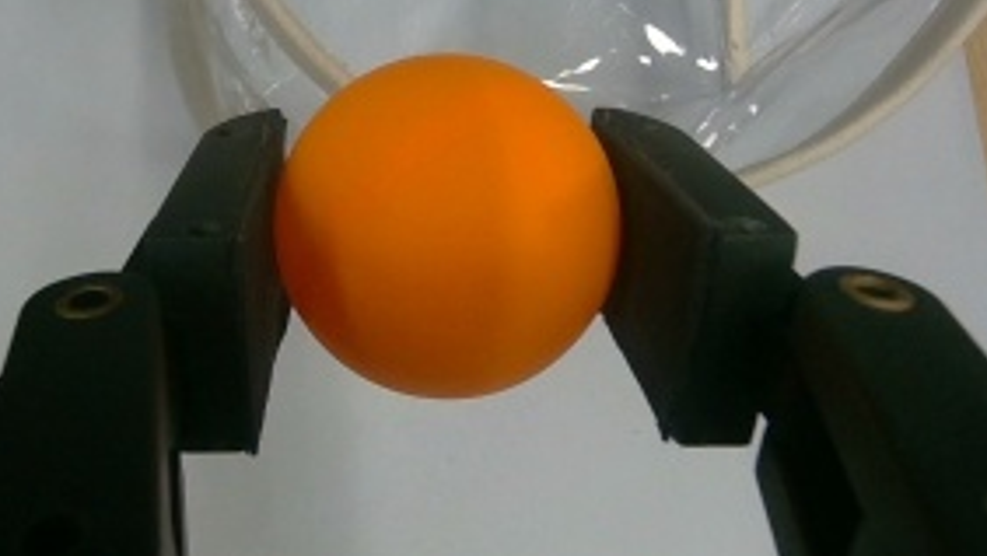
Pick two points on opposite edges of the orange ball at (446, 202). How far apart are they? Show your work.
Physical size ≈ 4.3 cm
Endpoints: (446, 57), (446, 396)
Apparent size = 396 − 57 = 339 px
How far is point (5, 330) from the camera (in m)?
0.33
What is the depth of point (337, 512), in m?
0.32
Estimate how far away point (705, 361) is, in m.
0.08
